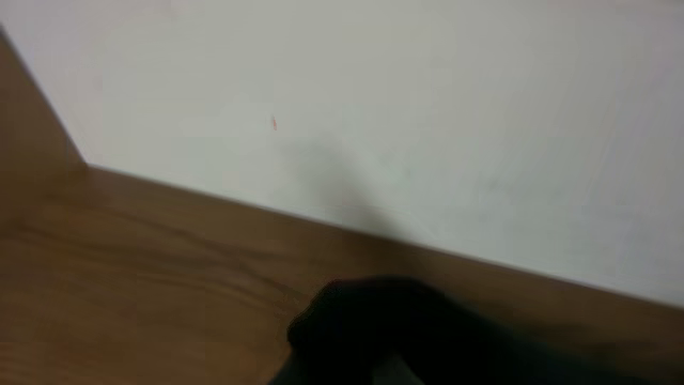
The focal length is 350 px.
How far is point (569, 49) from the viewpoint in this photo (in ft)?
0.981

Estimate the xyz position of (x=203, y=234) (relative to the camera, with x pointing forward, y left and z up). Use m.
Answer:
(0.504, 0.205, -0.061)

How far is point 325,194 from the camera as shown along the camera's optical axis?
0.501 m

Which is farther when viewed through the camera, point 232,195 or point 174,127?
point 232,195

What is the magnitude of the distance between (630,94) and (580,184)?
11.1cm

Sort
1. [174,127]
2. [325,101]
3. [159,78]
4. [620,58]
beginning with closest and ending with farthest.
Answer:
[620,58] → [325,101] → [159,78] → [174,127]

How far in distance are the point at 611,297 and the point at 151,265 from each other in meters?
0.643

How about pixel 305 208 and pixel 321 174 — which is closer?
pixel 321 174

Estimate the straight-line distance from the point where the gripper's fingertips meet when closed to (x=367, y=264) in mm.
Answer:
407

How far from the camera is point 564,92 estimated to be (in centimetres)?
32.4

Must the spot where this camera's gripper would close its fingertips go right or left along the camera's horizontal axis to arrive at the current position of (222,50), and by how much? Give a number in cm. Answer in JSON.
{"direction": "left", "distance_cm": 13.2}

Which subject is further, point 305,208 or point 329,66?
point 305,208

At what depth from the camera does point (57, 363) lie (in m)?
0.372

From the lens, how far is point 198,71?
0.402 metres

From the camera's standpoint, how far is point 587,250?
0.455 metres

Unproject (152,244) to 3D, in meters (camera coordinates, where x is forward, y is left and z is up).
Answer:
(0.485, 0.270, -0.072)

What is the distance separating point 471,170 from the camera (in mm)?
411

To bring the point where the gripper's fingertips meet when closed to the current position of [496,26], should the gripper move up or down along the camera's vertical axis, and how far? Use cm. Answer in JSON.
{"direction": "up", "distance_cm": 17.9}

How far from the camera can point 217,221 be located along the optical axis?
522mm

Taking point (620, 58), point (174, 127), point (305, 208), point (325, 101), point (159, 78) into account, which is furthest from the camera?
point (305, 208)

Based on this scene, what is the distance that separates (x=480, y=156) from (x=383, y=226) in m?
0.182

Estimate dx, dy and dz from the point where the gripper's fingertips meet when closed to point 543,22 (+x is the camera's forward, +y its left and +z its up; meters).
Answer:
(0.195, -0.169, 0.177)

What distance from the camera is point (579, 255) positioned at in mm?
463

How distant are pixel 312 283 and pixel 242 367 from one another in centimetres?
13.0

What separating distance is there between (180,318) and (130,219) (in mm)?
186

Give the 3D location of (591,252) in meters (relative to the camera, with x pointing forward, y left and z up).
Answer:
(0.454, -0.326, -0.079)

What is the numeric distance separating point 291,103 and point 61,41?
0.952 feet
